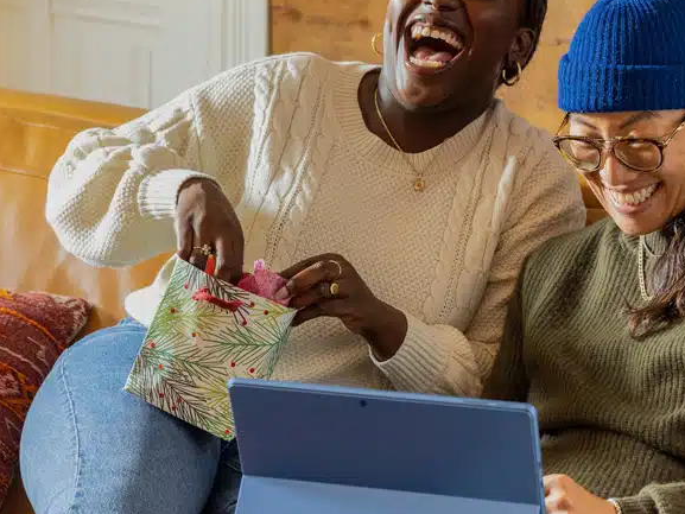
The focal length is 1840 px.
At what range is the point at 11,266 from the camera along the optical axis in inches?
99.0

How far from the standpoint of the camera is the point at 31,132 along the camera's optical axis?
8.51 ft

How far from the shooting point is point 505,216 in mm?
2152

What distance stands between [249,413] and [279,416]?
0.03 m

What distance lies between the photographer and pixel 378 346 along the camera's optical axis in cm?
202

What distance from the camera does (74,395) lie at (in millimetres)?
2142

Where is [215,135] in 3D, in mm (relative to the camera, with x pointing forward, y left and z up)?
(2248, 155, 148)

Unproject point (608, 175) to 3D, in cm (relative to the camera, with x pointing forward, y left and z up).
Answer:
(189, -27, 8)

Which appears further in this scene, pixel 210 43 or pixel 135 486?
pixel 210 43

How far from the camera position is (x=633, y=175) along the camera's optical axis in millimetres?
1877

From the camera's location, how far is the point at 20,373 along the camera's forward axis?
7.68 ft

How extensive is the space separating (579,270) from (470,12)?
329mm

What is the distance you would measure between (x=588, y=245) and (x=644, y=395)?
210 mm

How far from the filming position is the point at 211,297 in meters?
2.00

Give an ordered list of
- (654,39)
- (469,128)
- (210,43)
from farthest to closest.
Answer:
(210,43)
(469,128)
(654,39)

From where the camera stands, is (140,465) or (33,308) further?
(33,308)

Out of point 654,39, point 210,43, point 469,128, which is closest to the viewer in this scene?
point 654,39

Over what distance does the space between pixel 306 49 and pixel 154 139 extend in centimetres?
142

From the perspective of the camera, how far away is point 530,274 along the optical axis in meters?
2.06

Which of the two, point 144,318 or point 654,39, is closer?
point 654,39

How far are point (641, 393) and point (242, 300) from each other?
43 centimetres

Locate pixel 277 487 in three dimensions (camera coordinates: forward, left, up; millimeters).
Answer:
(1719, 61, -216)

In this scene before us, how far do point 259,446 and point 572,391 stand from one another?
41 cm
